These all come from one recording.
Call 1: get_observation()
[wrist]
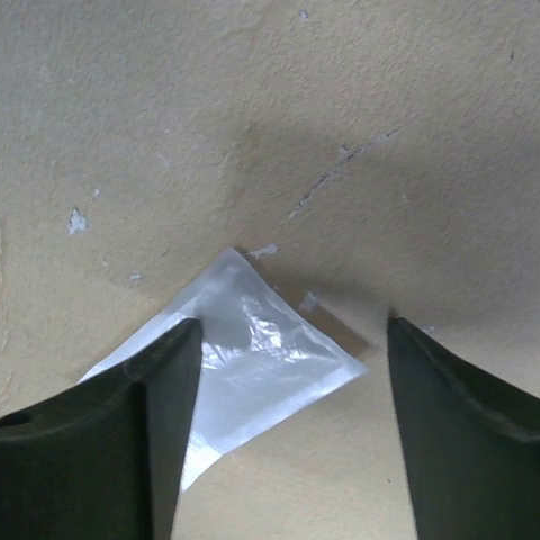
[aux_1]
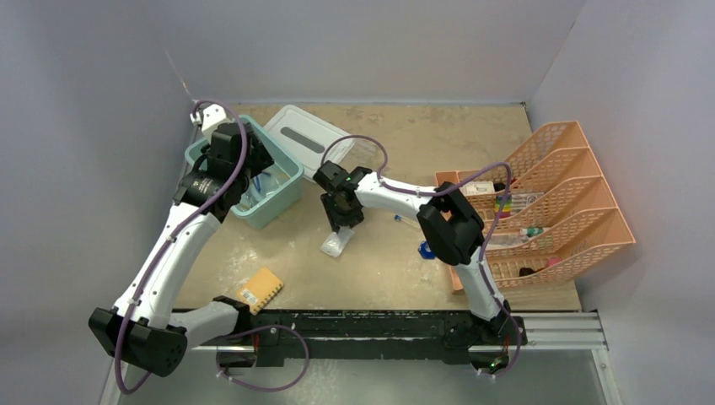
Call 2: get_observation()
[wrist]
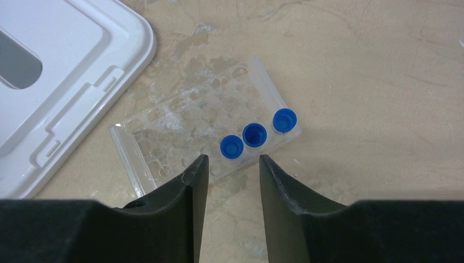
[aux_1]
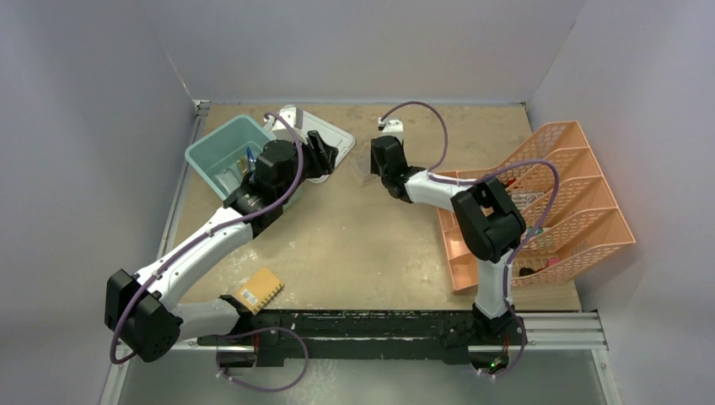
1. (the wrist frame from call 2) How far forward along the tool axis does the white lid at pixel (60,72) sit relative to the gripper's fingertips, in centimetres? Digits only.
9.8
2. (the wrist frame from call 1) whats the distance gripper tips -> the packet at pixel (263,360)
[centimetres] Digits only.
2.1
